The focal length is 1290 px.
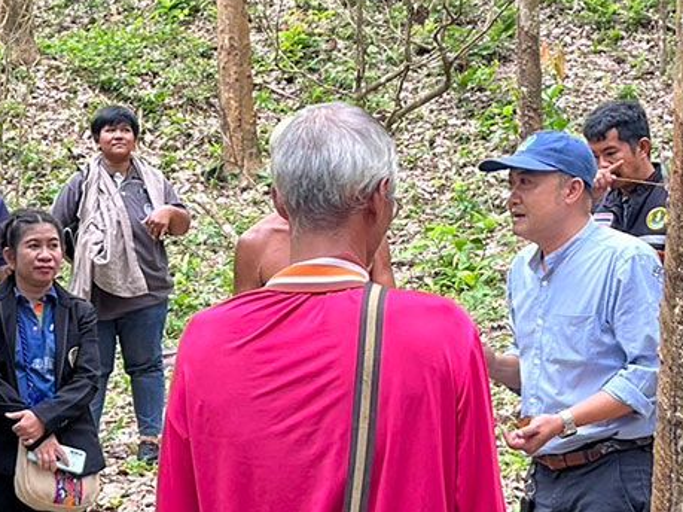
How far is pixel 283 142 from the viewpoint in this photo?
2.49 m

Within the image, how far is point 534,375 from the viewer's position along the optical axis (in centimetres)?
435

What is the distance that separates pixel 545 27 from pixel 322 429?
47.7 ft

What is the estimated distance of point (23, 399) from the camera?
16.6 feet

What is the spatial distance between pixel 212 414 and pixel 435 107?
41.6ft

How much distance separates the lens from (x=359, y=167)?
2.43 meters

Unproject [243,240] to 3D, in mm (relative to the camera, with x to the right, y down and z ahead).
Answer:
(-330, -52, 4327)

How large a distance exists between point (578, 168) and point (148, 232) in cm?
401

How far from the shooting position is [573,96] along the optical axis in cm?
1456

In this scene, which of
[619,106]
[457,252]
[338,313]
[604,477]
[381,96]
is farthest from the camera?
[381,96]

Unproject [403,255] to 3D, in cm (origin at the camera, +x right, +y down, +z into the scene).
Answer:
(57, -1, 1199)

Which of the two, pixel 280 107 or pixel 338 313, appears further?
pixel 280 107

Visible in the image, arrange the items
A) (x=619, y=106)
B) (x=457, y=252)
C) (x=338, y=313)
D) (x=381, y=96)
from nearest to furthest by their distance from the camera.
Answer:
(x=338, y=313) → (x=619, y=106) → (x=457, y=252) → (x=381, y=96)

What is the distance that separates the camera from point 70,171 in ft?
43.4

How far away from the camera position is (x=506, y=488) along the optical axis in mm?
7554

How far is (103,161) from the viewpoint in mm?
7780

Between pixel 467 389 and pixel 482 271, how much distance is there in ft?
30.1

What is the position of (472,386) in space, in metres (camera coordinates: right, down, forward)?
(0.23, 0.24, 2.37)

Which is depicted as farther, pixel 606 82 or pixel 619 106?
pixel 606 82

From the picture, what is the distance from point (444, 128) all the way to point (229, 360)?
1219 cm

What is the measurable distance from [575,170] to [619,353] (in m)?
0.60

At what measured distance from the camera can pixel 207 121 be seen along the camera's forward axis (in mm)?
14458

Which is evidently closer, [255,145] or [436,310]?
[436,310]
